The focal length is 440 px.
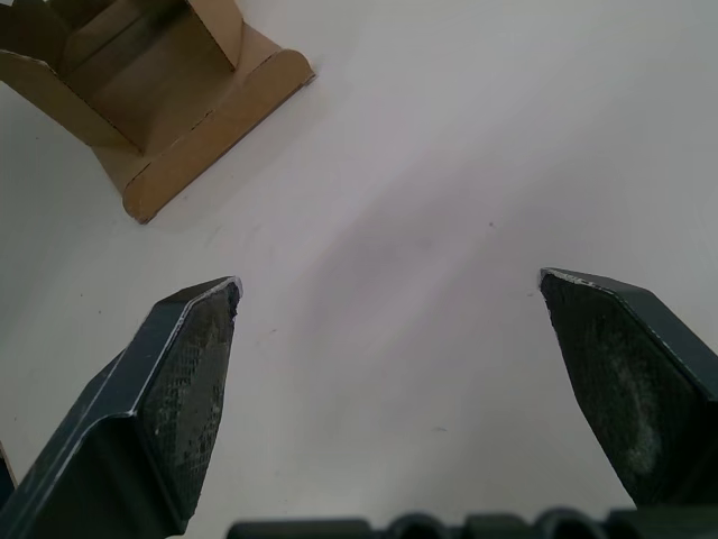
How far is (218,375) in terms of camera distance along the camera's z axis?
86 mm

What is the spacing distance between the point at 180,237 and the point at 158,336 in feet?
0.437

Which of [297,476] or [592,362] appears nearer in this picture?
[592,362]

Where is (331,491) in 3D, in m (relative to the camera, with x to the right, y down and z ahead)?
(-0.007, 0.067, 0.128)

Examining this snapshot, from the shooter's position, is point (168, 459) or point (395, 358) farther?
point (395, 358)

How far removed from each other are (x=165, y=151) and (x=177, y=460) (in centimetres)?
16.3

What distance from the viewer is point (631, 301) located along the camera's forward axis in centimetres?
7.1

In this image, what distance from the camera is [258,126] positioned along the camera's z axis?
0.676 feet

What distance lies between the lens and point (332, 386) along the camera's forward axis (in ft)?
0.467

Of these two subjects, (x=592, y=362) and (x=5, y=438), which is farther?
(x=5, y=438)

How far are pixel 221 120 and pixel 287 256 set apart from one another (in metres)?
0.075

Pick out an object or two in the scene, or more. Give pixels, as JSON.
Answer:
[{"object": "box", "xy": [146, 85]}]

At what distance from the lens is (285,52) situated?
19.4cm

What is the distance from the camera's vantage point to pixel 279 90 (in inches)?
7.87

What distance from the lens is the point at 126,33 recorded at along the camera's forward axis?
262 millimetres

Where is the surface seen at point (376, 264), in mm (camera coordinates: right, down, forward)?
(7, 0, 159)

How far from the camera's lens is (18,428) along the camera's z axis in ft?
0.567

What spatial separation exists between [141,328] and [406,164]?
12.8cm
